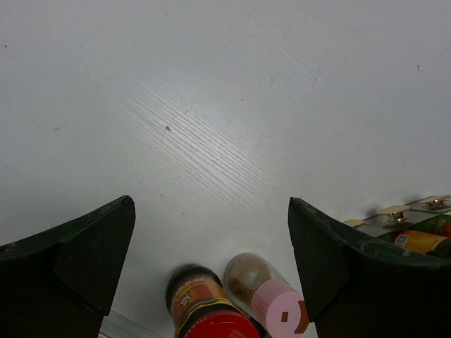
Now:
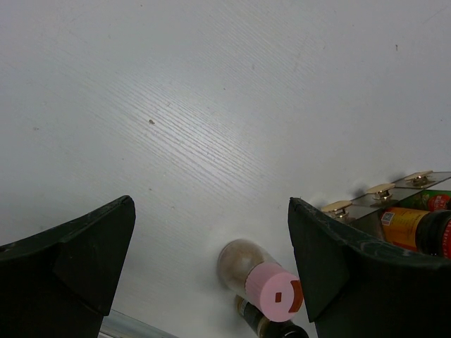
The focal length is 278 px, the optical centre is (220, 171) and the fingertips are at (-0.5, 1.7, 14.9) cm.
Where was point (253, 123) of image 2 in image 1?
[268, 135]
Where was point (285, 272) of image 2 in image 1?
[292, 291]
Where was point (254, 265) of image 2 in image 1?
[261, 280]
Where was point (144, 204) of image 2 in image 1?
[155, 209]
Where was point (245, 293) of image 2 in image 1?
[250, 309]
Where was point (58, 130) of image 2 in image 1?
[77, 131]
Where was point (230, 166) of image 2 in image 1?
[243, 177]
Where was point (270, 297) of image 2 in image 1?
[276, 316]
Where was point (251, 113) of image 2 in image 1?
[267, 125]
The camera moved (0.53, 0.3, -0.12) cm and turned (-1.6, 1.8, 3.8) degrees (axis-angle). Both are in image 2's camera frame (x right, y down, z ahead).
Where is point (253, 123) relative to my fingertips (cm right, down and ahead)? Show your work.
Same point in image 1: (268, 135)
Lens distortion: small
With the camera's turn undone = (268, 135) rotated by (1.6, -1.8, -3.8) degrees = (256, 124)
Parallax in x = 256 - 253 = 3 px, too small to triangulate
Depth by eye ≈ 36.5 cm
Right of the camera = (x - centre x) * depth / focal length = (253 - 220) * 36.5 / 278 = 4.3 cm
Down from the camera = (y - centre y) * depth / focal length = (123 - 171) * 36.5 / 278 = -6.3 cm
Offset = (right, down, depth) - fingertips = (4.3, -6.3, 36.5) - (-0.5, 1.7, 14.9) = (4.8, -8.0, 21.6) cm
Between the fingers? no
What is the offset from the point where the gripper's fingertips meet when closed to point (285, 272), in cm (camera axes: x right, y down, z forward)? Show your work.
Same point in image 1: (292, 291)
Lens distortion: small
With the camera's turn undone = (292, 291) rotated by (1.6, -1.8, -3.8) degrees = (289, 276)
Parallax in x = 289 - 285 = 4 px, too small to triangulate
Depth by eye ≈ 26.0 cm
Right of the camera = (x - centre x) * depth / focal length = (285 - 220) * 26.0 / 278 = 6.1 cm
Down from the camera = (y - centre y) * depth / focal length = (272 - 171) * 26.0 / 278 = 9.4 cm
Offset = (right, down, depth) - fingertips = (6.1, 9.4, 26.0) - (-0.5, 1.7, 14.9) = (6.6, 7.7, 11.1) cm
Between the fingers? no
